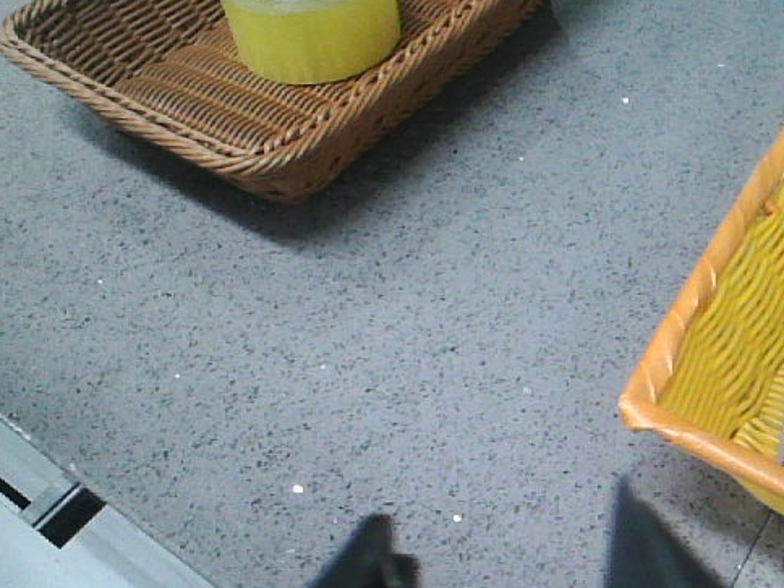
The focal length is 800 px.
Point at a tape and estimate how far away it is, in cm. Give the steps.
Pixel: (305, 31)
Opposite edges: (232, 31), (399, 31)
Span in the image = 399 - 232 = 167 px
Physical span ≈ 10.5 cm
Distance = focal length * physical span / span in the image = 800 * 10.5 / 167 = 50.3 cm
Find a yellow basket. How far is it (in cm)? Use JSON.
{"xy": [711, 383], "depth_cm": 32.2}
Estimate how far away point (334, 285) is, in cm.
42.8
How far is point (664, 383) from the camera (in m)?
0.29
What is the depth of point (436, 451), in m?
0.36
